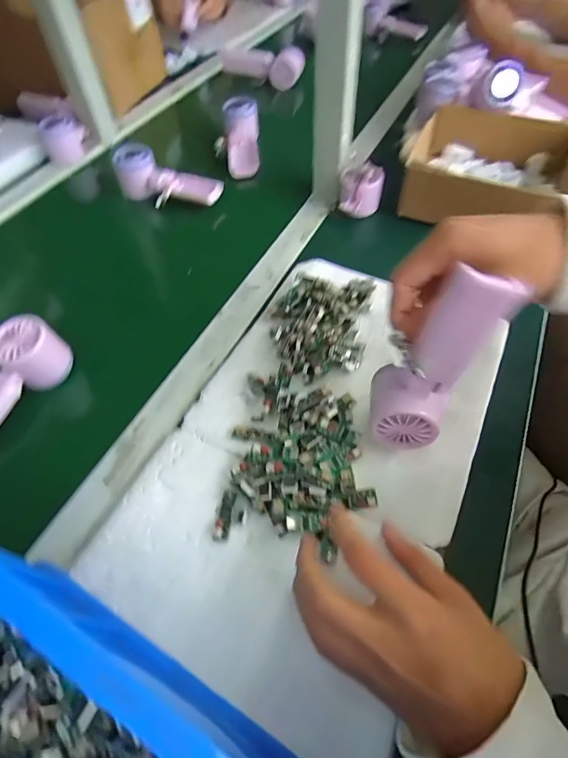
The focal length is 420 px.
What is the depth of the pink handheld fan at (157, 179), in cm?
62.0
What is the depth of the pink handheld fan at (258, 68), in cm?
86.9
